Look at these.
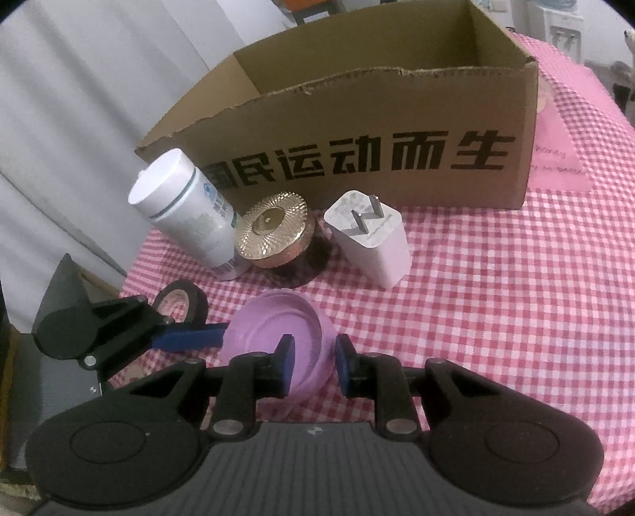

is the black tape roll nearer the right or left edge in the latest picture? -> left
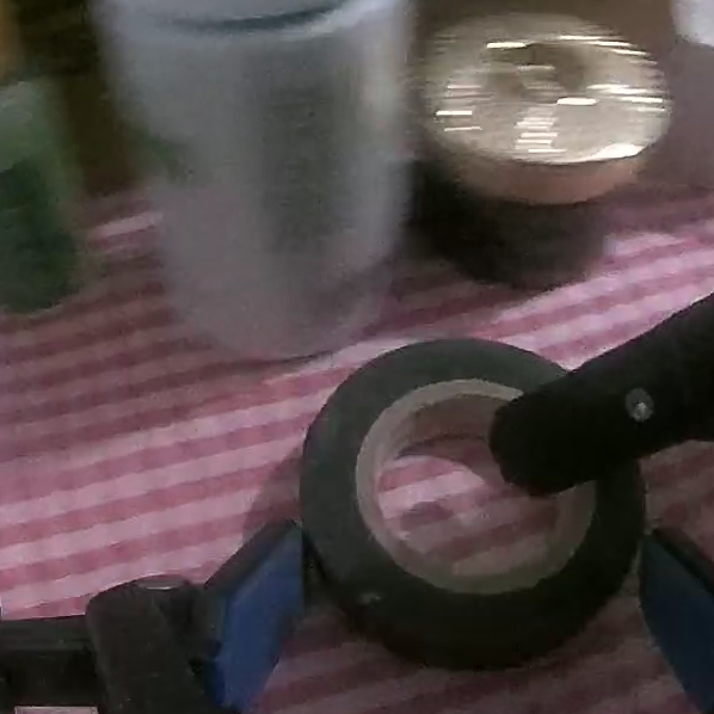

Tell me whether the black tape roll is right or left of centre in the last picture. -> right
